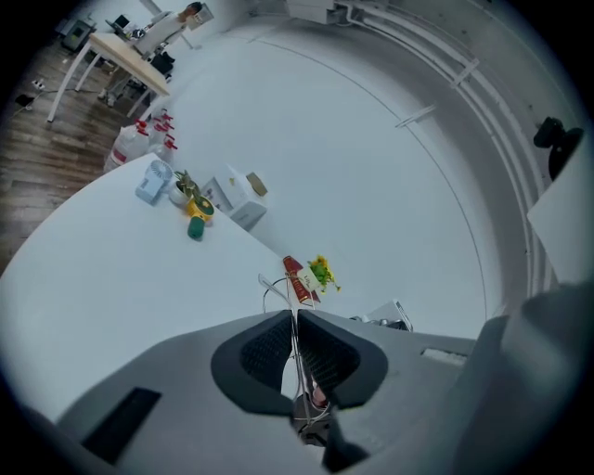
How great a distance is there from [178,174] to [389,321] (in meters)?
0.518

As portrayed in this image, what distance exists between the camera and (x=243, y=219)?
850 mm

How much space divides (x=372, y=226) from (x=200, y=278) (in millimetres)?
971

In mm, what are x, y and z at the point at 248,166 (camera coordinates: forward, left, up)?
(994, 388, 567)

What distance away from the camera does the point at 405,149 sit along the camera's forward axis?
828 mm

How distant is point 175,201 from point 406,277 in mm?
1320

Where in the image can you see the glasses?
[274,289]

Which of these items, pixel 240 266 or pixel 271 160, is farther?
pixel 271 160

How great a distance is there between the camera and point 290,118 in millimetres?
939

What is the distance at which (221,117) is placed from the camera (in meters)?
1.031

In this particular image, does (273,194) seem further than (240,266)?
Yes

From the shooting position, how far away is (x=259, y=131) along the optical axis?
0.977 meters

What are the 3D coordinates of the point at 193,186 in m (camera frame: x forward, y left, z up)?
(0.286, 0.256, 0.130)

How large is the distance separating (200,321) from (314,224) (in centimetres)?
83.2

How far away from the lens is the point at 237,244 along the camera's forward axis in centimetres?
48.0

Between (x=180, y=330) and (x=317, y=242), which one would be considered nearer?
(x=180, y=330)

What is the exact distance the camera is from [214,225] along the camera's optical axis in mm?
416

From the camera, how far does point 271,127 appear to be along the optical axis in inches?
37.88
